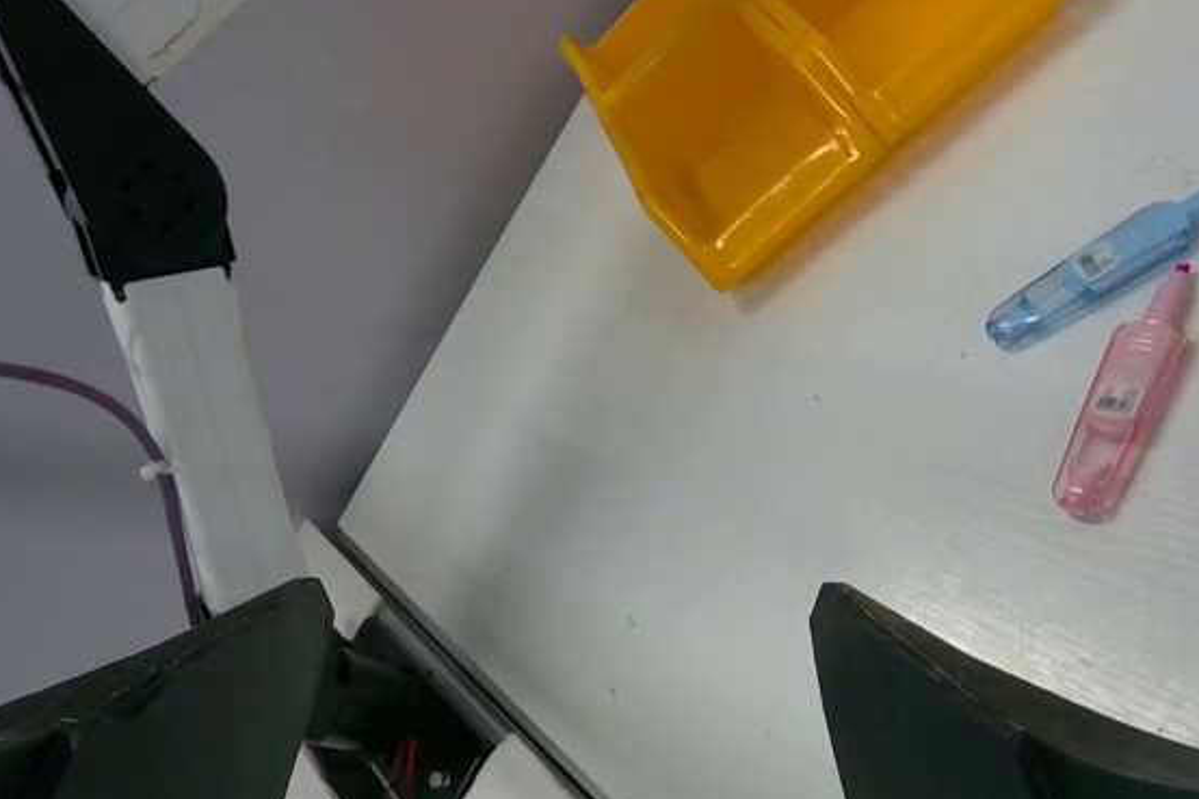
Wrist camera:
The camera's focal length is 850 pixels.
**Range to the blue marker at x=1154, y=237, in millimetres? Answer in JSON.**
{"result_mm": 351}

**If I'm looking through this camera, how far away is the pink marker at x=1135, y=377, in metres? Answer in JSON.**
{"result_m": 0.333}

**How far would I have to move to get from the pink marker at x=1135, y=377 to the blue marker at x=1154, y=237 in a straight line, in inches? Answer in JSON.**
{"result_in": 2.6}

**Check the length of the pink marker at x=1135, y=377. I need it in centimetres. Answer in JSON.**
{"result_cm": 11.4}

